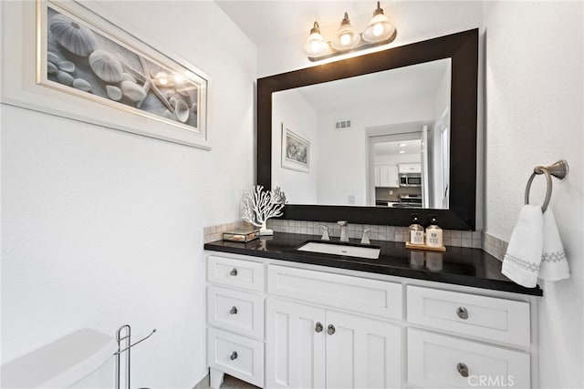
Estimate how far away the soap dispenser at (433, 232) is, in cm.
131.8
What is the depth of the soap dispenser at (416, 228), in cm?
137.1
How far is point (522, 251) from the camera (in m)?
0.665
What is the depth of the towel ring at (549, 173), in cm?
66.5
